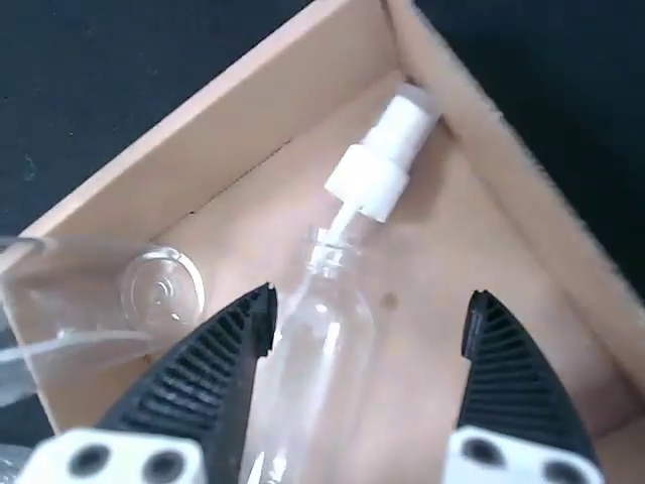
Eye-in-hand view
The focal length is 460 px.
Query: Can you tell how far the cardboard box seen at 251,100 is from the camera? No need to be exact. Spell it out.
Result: Fifteen centimetres
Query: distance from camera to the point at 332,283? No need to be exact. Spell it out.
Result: Eighteen centimetres
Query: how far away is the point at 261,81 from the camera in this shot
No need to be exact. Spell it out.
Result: Fourteen centimetres
